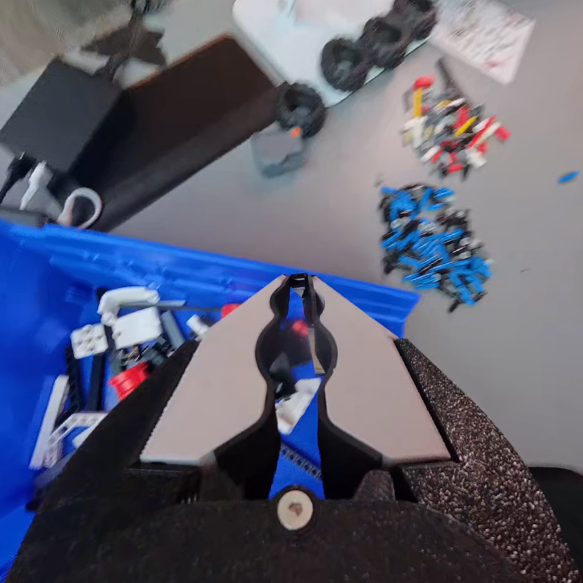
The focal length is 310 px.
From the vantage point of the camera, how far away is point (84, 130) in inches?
11.76

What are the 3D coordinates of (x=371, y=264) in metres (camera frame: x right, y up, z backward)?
(0.084, 0.027, -0.319)

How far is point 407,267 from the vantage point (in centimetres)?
31.8

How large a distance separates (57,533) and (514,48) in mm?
585

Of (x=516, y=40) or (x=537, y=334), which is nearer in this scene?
(x=537, y=334)

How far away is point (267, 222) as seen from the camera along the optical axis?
0.321m

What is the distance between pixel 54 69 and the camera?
309 mm

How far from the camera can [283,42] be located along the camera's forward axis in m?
0.367

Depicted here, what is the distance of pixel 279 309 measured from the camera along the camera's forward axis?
0.393ft

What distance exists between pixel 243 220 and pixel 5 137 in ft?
0.698

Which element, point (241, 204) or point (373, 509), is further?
point (241, 204)

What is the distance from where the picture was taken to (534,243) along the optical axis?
0.339 metres

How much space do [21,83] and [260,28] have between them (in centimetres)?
25.2

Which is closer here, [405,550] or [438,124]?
[405,550]

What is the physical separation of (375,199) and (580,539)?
375 millimetres

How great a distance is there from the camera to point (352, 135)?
1.154 feet

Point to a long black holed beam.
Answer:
(314, 322)

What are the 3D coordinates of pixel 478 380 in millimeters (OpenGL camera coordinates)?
(191, -92, -298)
